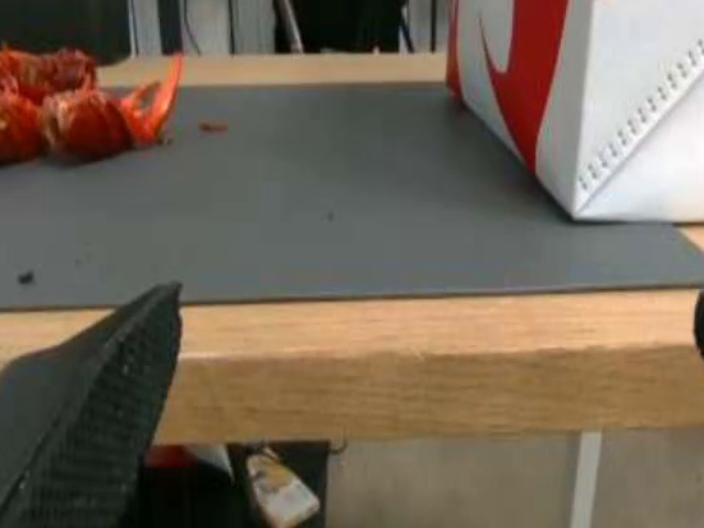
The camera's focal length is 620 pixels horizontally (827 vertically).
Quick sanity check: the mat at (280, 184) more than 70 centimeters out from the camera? No.
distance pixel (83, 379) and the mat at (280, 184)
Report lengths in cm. Approximately 21.3 centimeters.
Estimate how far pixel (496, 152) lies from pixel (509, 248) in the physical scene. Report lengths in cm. Approximately 13.0 centimeters.
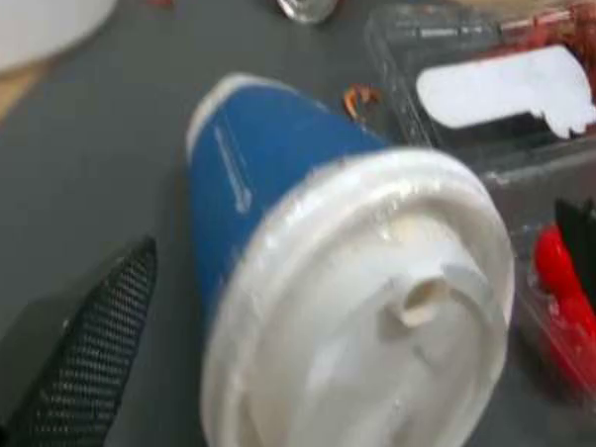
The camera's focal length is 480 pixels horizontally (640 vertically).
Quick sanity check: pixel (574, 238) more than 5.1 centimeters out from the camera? Yes.
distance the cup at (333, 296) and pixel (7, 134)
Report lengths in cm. Approximately 20.5 centimeters.
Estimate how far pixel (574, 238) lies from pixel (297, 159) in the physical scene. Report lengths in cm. Approximately 7.0 centimeters.
